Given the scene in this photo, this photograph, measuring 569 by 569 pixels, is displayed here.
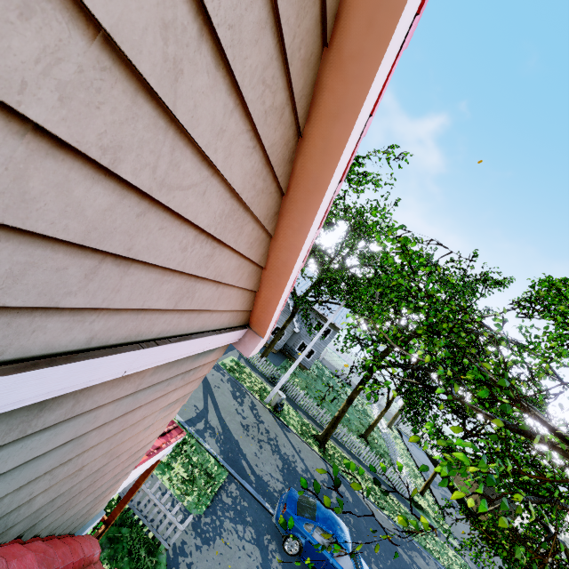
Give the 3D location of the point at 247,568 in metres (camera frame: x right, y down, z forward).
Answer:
(-1.06, 8.14, 8.15)

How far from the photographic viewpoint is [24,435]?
51.5 inches

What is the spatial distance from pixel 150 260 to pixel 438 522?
28.6 metres

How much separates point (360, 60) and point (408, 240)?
13.2ft

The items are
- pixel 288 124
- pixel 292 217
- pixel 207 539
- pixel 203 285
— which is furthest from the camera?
pixel 207 539

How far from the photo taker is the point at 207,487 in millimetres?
9703

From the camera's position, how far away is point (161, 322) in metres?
1.70

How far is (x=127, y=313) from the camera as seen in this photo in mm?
1366

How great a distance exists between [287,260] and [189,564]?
910 cm

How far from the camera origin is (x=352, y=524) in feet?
44.4

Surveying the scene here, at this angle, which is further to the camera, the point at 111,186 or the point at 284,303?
the point at 284,303

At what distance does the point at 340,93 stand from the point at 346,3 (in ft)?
1.02

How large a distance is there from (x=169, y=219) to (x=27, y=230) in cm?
49

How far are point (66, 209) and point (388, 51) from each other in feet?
4.43

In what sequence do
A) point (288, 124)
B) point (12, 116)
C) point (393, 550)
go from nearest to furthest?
point (12, 116) < point (288, 124) < point (393, 550)

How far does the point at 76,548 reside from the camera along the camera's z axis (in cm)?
255

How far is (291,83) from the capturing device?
49.2 inches

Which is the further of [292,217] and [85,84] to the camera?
[292,217]

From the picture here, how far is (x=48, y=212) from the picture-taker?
2.49ft

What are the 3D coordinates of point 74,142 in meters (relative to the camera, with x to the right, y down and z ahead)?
(-0.52, -0.35, 0.70)

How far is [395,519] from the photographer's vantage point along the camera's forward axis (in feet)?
54.7

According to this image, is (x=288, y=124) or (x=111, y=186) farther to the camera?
(x=288, y=124)

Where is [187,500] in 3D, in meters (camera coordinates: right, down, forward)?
(-2.99, 6.64, 8.73)
